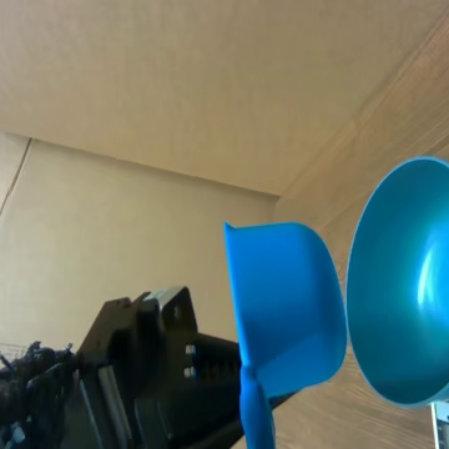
(1) How far forward until the jaws are level with the small blue scoop near (284, 284)? In cm, please. Tell me briefly.
Solution: Looks like 6.5 cm.
(2) need to line the fingers up with the blue bowl near (445, 292), which way, left or right? Answer in a sentence.
Solution: The answer is right.
(3) How much more forward travel do the fingers need to be level with the blue bowl near (445, 292)? In cm, please. Tell me briefly.
Solution: Something like 20.0 cm.
